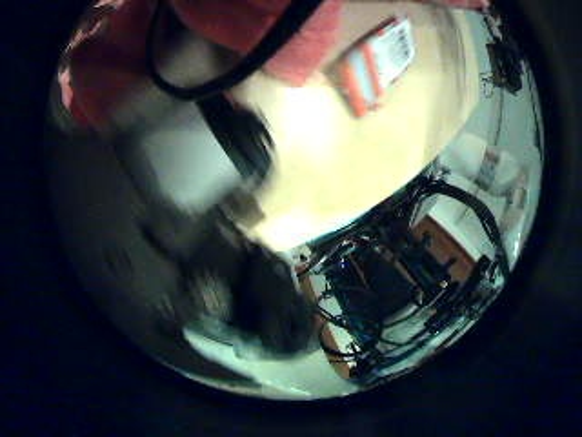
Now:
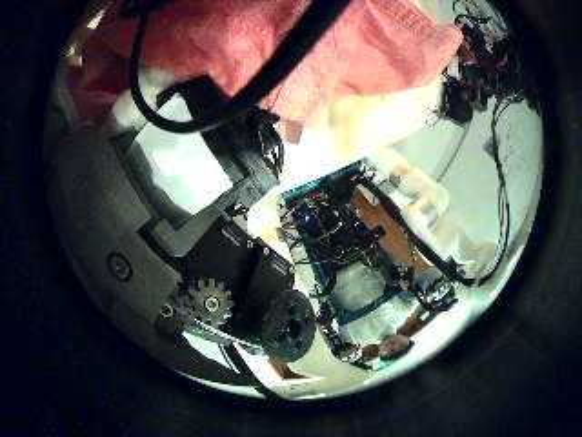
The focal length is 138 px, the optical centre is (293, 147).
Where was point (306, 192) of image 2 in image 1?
[346, 230]
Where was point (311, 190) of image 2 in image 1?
[358, 225]
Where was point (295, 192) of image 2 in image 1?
[329, 233]
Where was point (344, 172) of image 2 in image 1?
[409, 183]
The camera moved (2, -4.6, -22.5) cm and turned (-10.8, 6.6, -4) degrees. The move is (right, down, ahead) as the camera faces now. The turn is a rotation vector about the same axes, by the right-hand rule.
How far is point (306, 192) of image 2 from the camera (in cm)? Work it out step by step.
Match in image 1: (346, 230)
Lens distortion: too large to triangulate
Estimated depth ≈ 48.8 cm
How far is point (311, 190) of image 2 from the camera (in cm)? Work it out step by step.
Match in image 1: (358, 225)
Lens distortion: too large to triangulate
Estimated depth ≈ 49.0 cm
